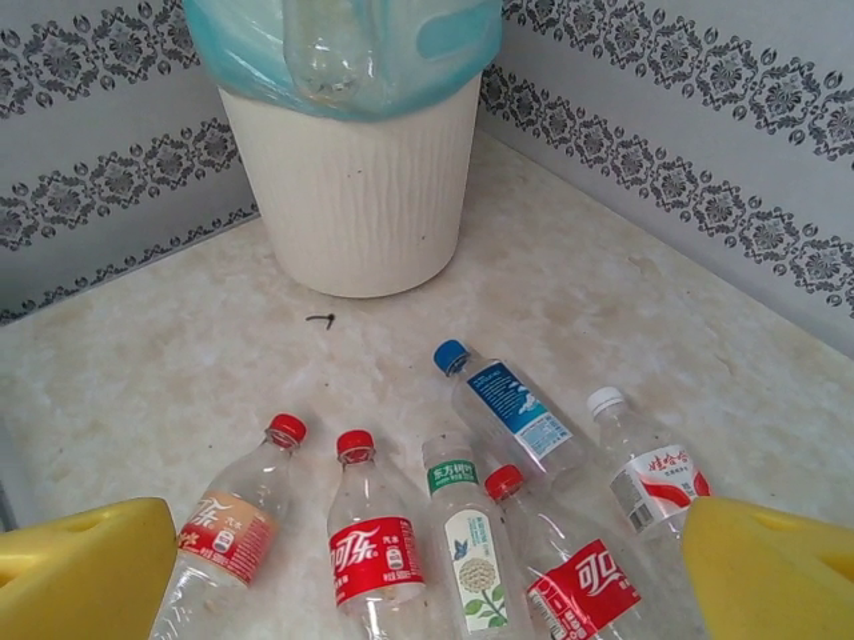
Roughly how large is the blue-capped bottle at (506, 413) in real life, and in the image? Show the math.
Real size ≈ 15.7 cm
Endpoints: (440, 347), (564, 471)
Size in the image = sqrt((564 - 440)^2 + (471 - 347)^2) = 175 px
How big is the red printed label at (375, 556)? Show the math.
Real size ≈ 5.6 cm
Endpoints: (333, 567), (413, 547)
Size in the image = sqrt((413 - 333)^2 + (567 - 547)^2) = 82 px
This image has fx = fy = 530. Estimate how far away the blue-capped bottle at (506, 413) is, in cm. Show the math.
Depth = focal length * real size / size in the image = 530 * 15.7 / 175 = 47.5 cm
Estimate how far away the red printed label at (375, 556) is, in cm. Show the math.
Depth = focal length * real size / size in the image = 530 * 5.6 / 82 = 36.2 cm
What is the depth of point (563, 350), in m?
0.550
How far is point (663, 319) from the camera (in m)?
0.583
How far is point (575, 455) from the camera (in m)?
0.426
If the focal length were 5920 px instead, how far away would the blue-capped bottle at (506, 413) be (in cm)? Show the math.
Depth = focal length * real size / size in the image = 5920 * 15.7 / 175 = 531.1 cm
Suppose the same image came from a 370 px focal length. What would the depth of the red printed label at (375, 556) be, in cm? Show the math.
Depth = focal length * real size / size in the image = 370 * 5.6 / 82 = 25.3 cm
